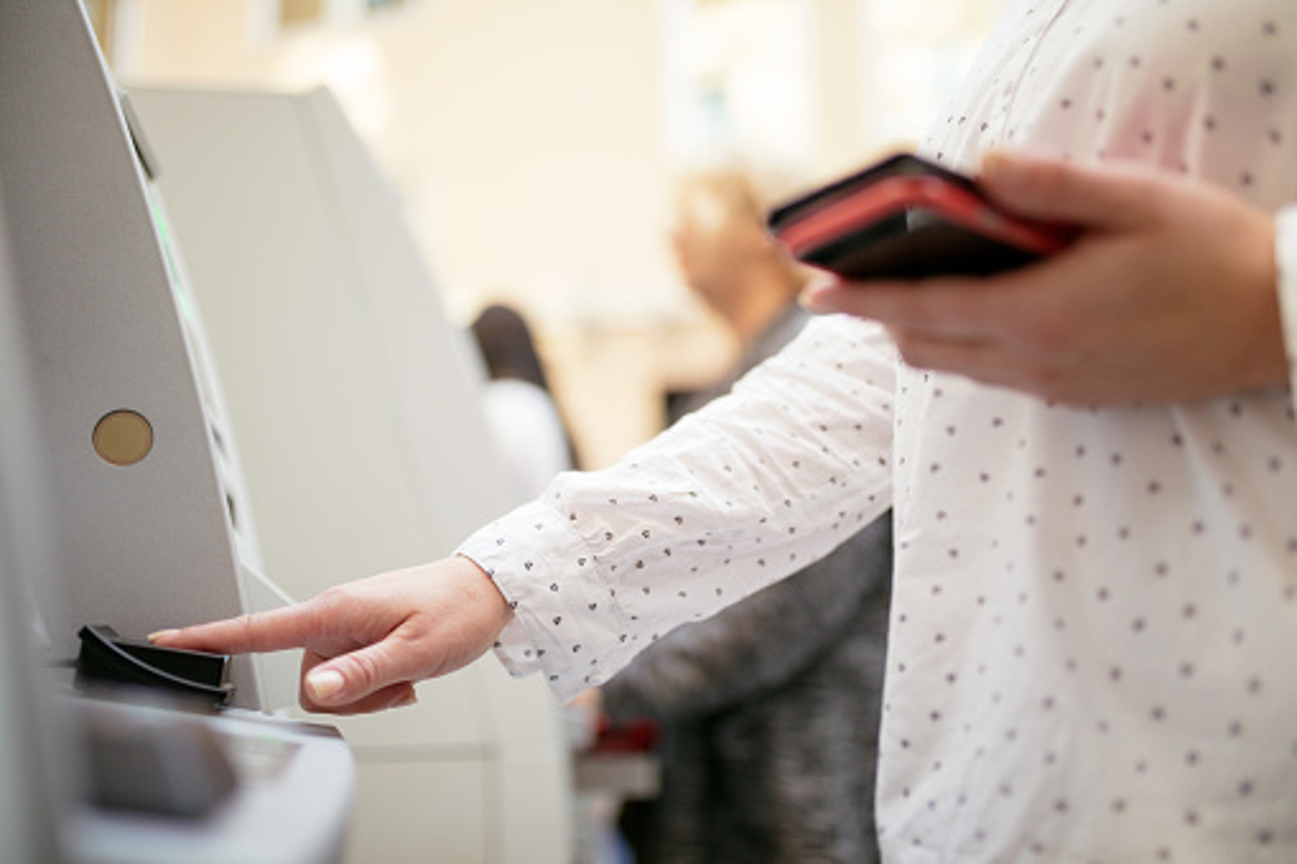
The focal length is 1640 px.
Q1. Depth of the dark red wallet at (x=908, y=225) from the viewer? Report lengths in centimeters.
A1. 61.6 centimeters.

